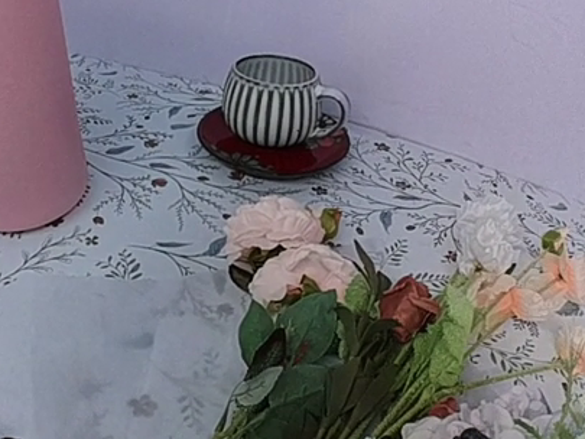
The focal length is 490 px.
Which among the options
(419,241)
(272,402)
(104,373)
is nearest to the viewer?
(272,402)

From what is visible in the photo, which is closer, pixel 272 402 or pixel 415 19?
pixel 272 402

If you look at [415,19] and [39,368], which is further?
[415,19]

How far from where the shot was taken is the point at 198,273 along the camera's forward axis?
358 mm

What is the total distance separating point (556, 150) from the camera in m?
0.503

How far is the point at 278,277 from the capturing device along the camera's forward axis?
0.314 m

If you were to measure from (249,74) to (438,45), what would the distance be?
20.8 centimetres

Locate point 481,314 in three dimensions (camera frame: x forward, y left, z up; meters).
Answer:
(0.311, -0.128, -0.063)

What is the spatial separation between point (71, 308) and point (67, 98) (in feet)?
0.528

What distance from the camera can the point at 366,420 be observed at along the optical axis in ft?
0.844

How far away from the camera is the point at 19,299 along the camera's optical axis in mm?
309

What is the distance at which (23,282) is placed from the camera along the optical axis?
0.323m

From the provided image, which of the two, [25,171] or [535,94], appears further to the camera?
[535,94]

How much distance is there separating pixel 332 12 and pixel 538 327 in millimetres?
387

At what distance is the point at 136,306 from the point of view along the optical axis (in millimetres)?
324

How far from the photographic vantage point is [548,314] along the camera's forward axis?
367 millimetres

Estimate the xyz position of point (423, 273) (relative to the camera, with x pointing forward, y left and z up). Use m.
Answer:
(0.391, -0.108, -0.044)

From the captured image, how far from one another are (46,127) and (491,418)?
339 millimetres

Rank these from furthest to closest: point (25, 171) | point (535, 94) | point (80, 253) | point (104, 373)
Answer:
point (535, 94)
point (80, 253)
point (25, 171)
point (104, 373)

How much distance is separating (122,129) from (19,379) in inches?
12.83

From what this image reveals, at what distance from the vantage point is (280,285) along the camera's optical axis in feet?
1.015

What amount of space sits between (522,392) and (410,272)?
13.2cm

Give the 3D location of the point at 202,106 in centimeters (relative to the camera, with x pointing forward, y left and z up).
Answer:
(58.0, 10.7, 13.8)
